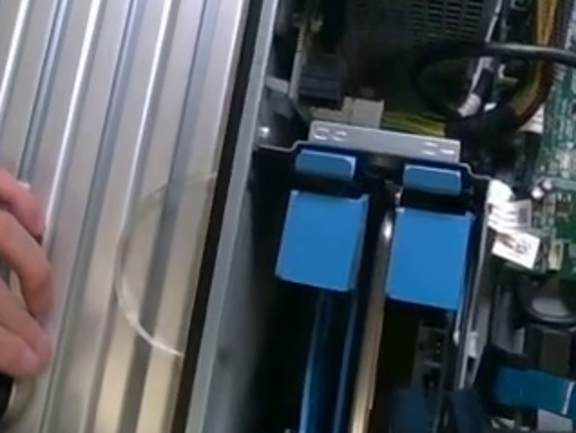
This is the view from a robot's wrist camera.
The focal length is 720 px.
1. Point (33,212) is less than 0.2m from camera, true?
no
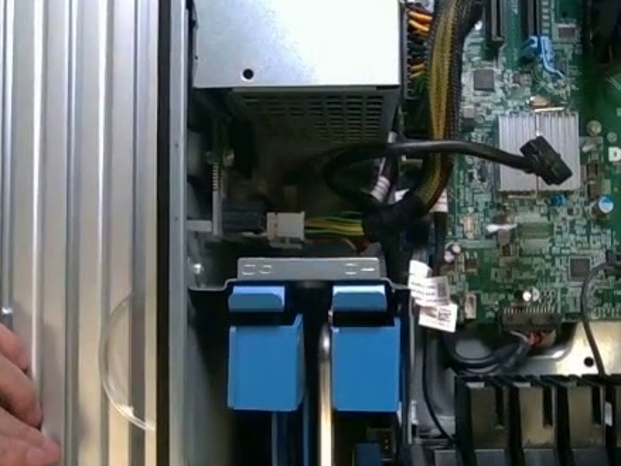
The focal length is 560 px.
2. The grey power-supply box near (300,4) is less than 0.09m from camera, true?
no
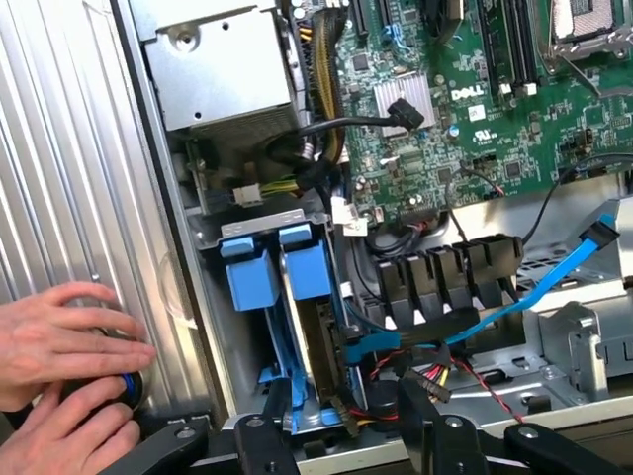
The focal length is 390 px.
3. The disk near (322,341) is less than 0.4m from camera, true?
yes
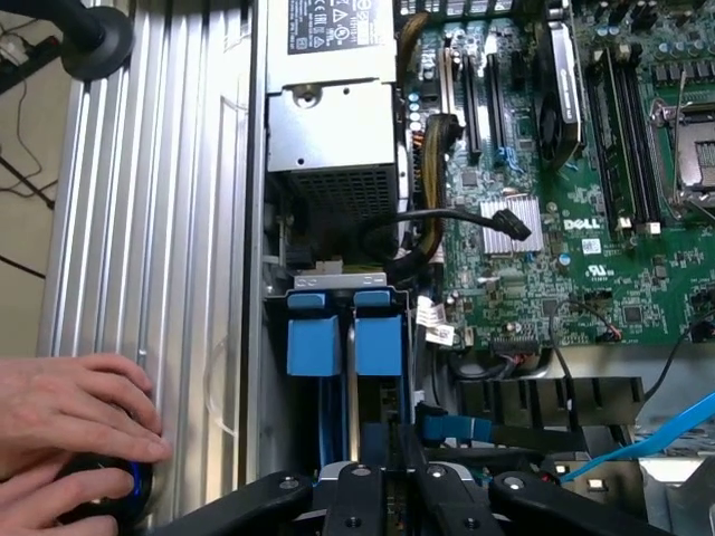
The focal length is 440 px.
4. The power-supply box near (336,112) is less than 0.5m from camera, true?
yes
